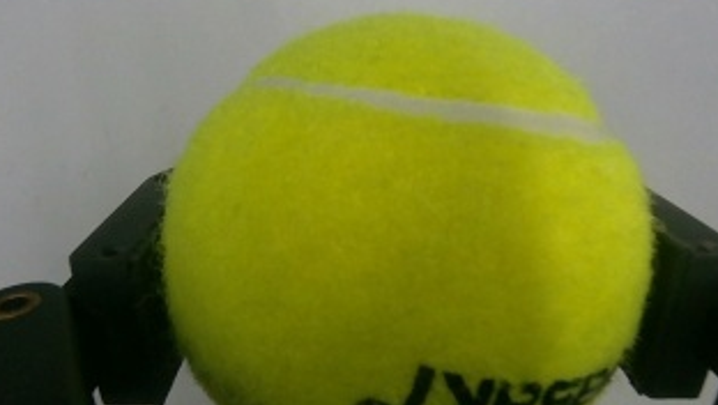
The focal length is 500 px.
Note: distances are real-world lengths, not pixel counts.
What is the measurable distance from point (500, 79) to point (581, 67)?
0.377ft

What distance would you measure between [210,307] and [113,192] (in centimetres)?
11.8

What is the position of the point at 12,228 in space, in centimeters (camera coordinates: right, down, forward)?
(-11.5, 0.9, 16.2)

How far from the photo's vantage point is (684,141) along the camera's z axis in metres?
0.155

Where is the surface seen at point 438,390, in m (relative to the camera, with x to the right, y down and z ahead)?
(0.009, 0.022, 0.059)

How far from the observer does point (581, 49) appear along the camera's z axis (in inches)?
6.34

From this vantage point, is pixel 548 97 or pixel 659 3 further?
pixel 659 3

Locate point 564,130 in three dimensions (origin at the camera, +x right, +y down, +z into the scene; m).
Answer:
(0.025, -0.009, 0.062)

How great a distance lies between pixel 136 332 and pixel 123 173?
10.3 centimetres

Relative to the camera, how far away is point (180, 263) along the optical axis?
0.212 feet

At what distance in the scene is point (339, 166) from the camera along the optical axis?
5.8 cm

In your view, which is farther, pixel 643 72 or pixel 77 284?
pixel 643 72

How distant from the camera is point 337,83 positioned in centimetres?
6.2

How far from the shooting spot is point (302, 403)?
0.202ft

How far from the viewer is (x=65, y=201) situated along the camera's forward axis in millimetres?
163

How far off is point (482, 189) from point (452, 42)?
0.82 inches

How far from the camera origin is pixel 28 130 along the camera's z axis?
167 millimetres

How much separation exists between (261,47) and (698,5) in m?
0.142

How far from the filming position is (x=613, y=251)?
63 millimetres
